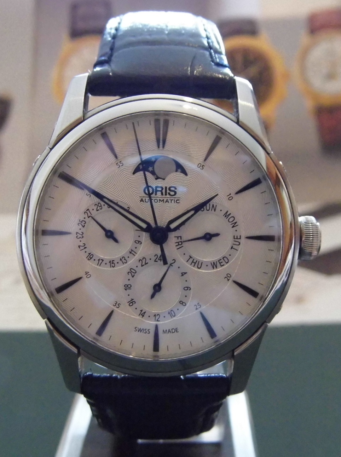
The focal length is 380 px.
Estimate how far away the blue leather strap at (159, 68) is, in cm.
8.0
